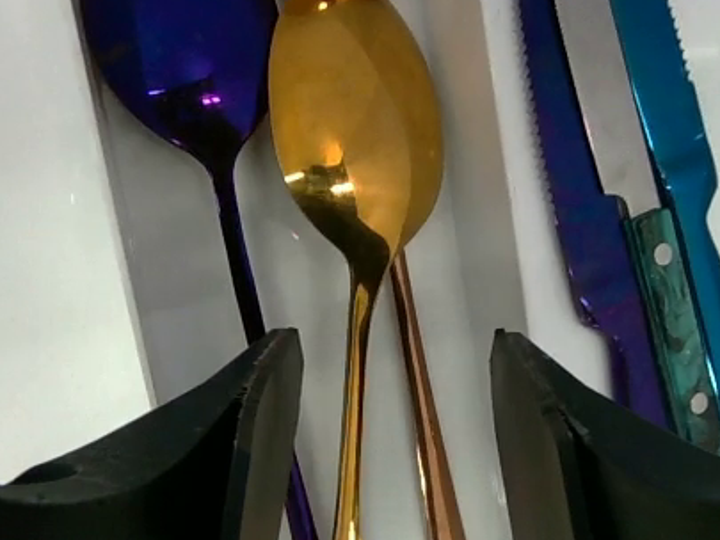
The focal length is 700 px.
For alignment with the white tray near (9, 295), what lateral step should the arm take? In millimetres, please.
Left by 82 millimetres.
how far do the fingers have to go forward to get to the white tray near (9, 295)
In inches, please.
0.3 inches.
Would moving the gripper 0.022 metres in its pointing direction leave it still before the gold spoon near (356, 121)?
Yes.
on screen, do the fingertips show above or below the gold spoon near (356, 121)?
Below.
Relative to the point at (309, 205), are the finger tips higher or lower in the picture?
Lower.
